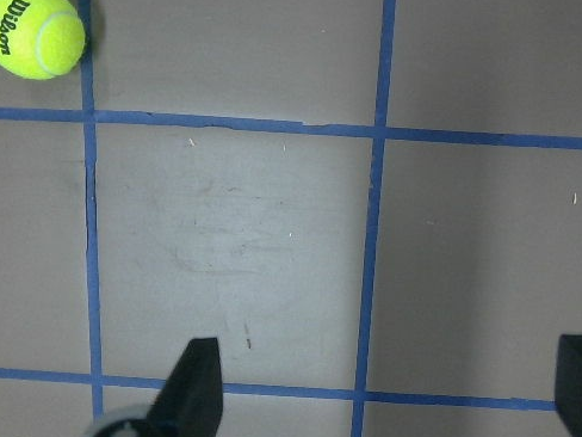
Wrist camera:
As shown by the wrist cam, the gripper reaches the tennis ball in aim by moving up.
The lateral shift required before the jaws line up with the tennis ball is 233 millimetres to the left.
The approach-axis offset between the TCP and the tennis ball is 247 millimetres.
